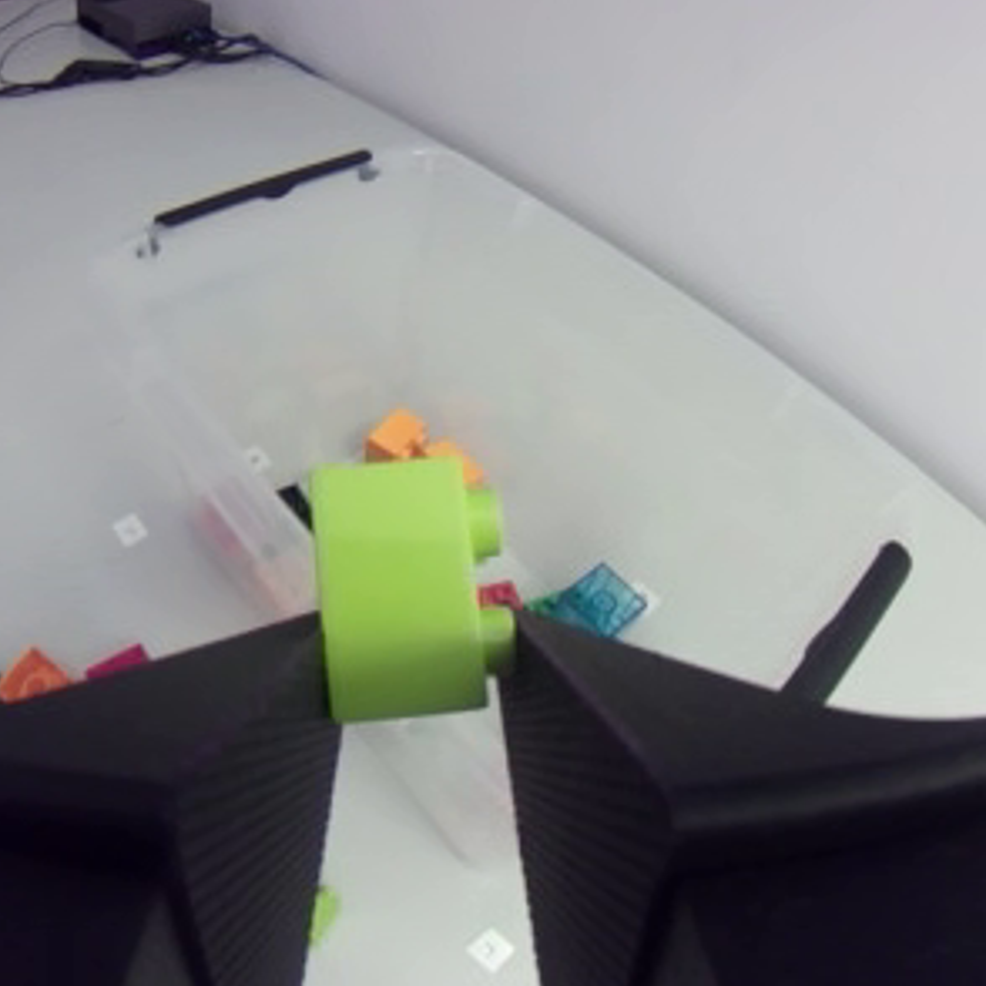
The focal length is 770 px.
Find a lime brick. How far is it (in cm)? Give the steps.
Position in the image: (400, 585)
Opposite edges: (399, 457), (424, 717)
Size in the image = sqrt((424 - 399)^2 + (717 - 457)^2) = 261 px
Real size: about 3.3 cm
Distance = focal length * real size / size in the image = 770 * 3.3 / 261 = 9.7 cm
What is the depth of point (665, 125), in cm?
55.9
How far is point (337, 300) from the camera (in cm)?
36.9
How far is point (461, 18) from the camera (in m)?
0.657
